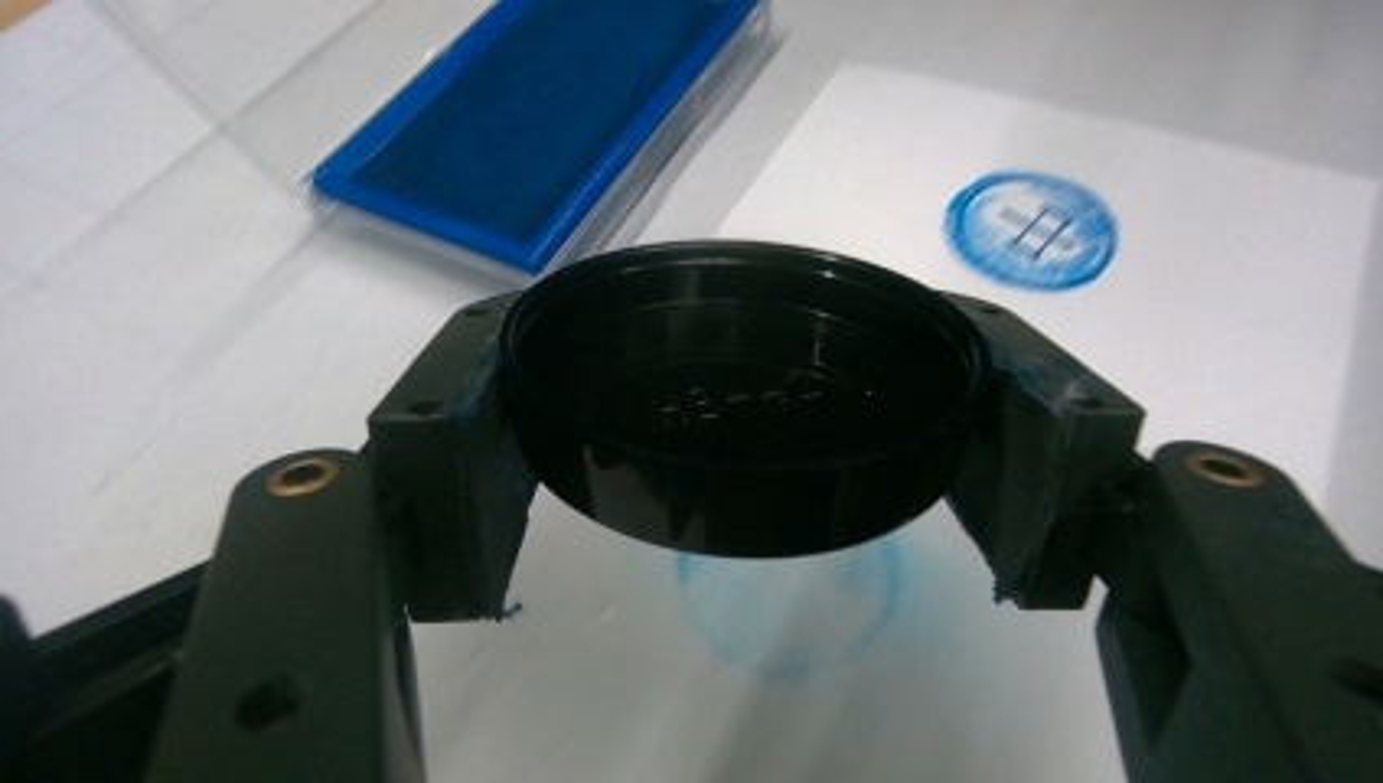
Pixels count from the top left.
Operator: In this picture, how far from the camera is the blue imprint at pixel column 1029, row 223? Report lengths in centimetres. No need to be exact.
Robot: about 19 centimetres
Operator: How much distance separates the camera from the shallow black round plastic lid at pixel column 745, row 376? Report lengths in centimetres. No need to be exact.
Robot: about 9 centimetres
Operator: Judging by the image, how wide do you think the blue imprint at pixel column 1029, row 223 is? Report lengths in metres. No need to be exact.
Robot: about 0.04 metres
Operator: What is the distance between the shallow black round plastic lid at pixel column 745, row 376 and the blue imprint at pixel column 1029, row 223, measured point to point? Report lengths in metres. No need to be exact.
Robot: about 0.14 metres
